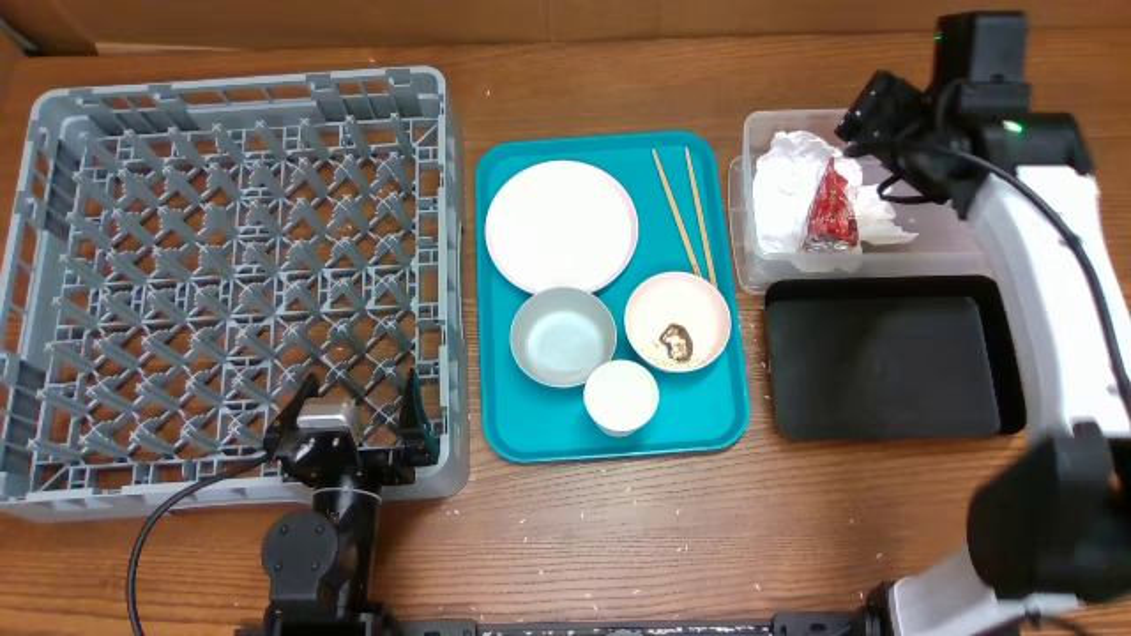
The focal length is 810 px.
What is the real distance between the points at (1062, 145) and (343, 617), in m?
0.61
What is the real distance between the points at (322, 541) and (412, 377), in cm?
19.1
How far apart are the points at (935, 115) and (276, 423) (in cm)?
61.5
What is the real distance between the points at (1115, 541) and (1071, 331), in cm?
12.1
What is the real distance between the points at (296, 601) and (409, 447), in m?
0.17
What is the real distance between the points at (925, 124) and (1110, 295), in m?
0.23
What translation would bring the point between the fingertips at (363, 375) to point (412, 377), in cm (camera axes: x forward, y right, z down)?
-1.8, 5.0, 0.0
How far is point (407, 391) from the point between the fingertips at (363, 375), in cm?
5.9
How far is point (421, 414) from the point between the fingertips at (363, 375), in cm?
6.9
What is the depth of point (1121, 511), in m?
0.46
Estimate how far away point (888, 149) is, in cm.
70.3
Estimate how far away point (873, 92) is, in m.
0.71
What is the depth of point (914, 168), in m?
0.66
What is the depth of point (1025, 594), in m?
0.47
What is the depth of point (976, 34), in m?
0.56
